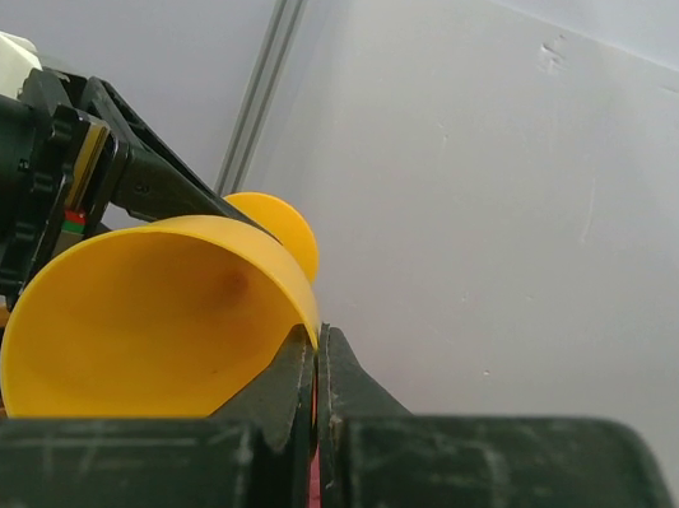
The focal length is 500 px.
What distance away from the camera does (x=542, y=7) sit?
52.4 cm

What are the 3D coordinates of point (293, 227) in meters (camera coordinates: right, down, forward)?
(-0.025, -0.014, 0.270)

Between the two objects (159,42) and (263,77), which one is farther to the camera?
(263,77)

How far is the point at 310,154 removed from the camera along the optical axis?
28.28 inches

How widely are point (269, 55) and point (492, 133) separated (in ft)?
1.150

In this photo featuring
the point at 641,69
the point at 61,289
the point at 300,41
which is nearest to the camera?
the point at 61,289

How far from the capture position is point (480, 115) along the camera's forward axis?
566 millimetres

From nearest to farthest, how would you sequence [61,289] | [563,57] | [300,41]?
[61,289] → [563,57] → [300,41]

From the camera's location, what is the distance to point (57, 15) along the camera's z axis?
1.724ft

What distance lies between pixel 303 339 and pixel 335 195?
0.577 m

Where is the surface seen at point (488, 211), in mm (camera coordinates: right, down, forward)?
(166, -47, 567)

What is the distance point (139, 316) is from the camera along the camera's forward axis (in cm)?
16.0

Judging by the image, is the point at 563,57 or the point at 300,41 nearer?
the point at 563,57

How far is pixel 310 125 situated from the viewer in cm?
71.5

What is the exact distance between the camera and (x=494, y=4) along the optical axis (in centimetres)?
55.2

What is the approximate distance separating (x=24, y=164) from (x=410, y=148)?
49.9cm

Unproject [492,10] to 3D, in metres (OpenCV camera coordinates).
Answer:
(0.165, -0.262, 0.554)

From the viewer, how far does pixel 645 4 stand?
47.2 centimetres

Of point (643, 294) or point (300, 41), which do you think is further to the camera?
point (300, 41)

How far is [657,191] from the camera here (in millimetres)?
469

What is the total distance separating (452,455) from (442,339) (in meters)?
0.594

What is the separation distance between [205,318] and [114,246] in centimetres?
5.0

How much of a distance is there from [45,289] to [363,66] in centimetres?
59.8
